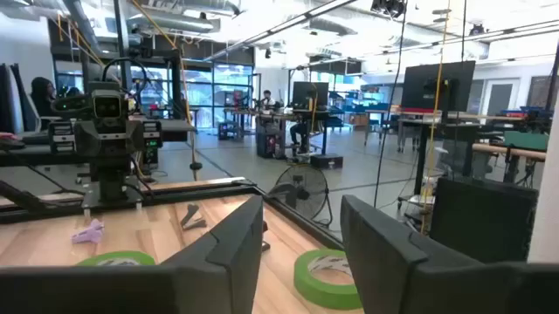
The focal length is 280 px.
Along the line the hand is pointing, how far ahead of the fingertips does the green tape roll at <120, 257> lie? Measure in m.
Around 0.259 metres.
The gripper should point straight at the green tape roll at <120, 257>. How far must it move in each in-plane direction? Measure in m.
0.253 metres to the left, 0.242 metres down.
